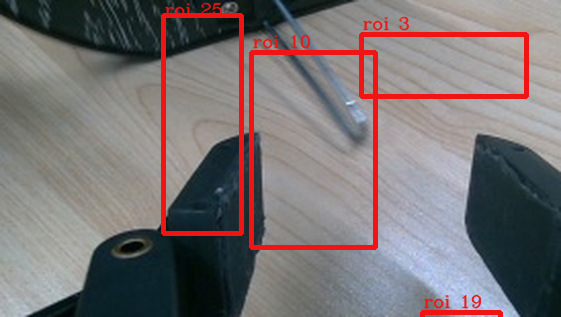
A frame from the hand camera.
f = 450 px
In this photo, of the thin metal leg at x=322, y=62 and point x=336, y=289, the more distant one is the thin metal leg at x=322, y=62.
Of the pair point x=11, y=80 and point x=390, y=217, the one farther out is point x=11, y=80.
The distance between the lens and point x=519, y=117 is 0.151 m.
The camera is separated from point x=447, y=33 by 0.180 m.
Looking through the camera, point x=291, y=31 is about 0.185 m away.
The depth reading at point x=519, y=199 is 0.076 m.
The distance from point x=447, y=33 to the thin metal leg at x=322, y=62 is 0.057 m.
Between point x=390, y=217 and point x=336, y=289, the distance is 0.028 m.
